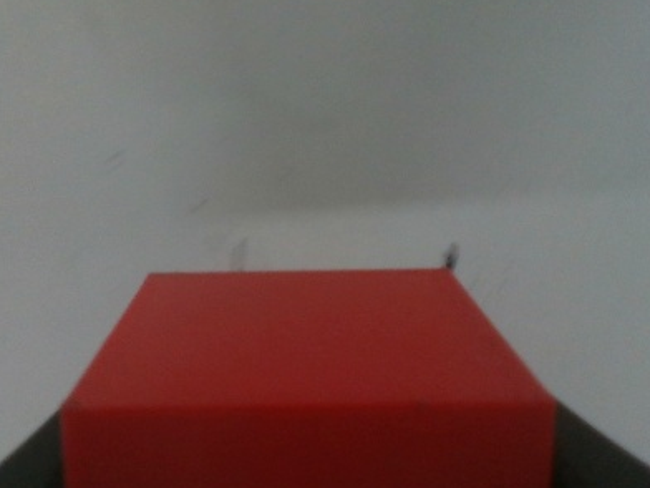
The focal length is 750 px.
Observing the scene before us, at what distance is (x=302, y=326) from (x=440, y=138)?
63mm

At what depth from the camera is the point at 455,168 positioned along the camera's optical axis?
0.18 m

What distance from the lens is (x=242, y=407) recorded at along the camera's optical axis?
0.10 m

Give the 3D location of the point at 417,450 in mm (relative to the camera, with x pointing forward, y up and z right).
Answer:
(103, -28, 12)

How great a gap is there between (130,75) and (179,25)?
0.051 ft

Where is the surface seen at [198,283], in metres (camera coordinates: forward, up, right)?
(0.165, -0.009, -0.028)

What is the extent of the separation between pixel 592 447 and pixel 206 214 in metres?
0.11

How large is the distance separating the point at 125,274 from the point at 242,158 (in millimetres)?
39

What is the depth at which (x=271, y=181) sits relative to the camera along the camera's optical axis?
172 millimetres

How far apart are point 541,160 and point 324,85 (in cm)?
5.4

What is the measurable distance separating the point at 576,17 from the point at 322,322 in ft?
0.30

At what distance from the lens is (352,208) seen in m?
0.17

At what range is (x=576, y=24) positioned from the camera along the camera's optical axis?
0.17 metres

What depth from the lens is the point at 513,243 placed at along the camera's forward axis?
18.1 cm

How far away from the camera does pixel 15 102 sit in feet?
0.54

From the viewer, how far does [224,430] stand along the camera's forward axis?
0.10 m

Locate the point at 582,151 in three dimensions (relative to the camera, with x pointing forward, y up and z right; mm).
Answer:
(178, 21, 60)

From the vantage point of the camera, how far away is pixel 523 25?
6.71 inches
